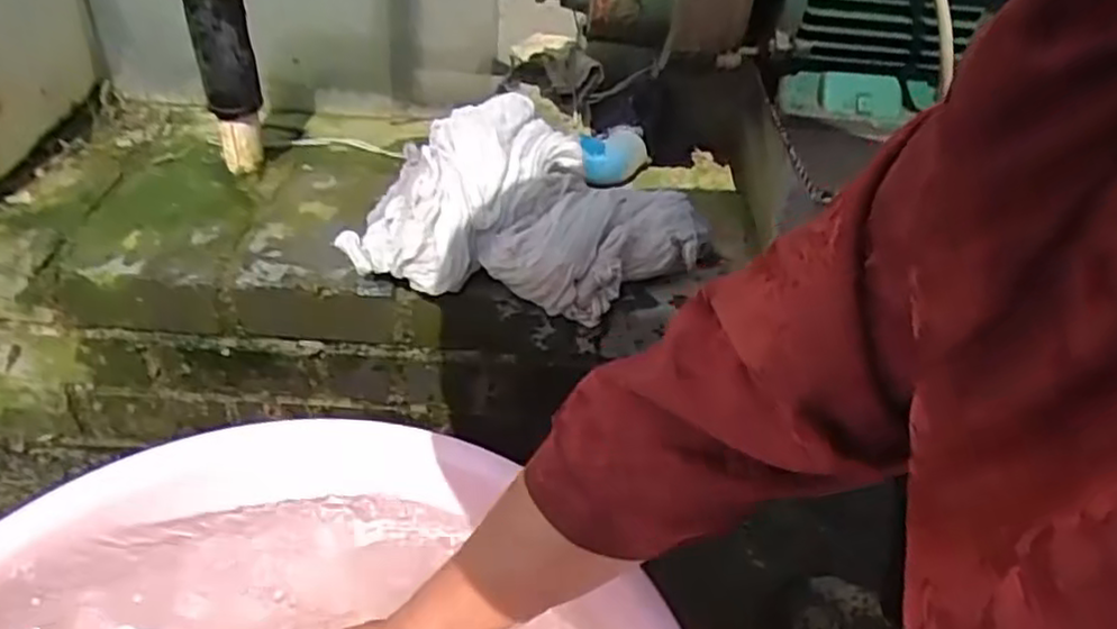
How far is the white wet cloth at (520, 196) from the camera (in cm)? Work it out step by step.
Endpoints: (438, 119), (683, 270)
Physical span ≈ 20.8 cm
Span in pixels = √((683 − 438)² + (270 − 119)²) = 288 px
Focal length ≈ 780 px
Distance from the camera = focal length × physical span / span in pixels = 780 × 20.8 / 288 = 56.3 cm
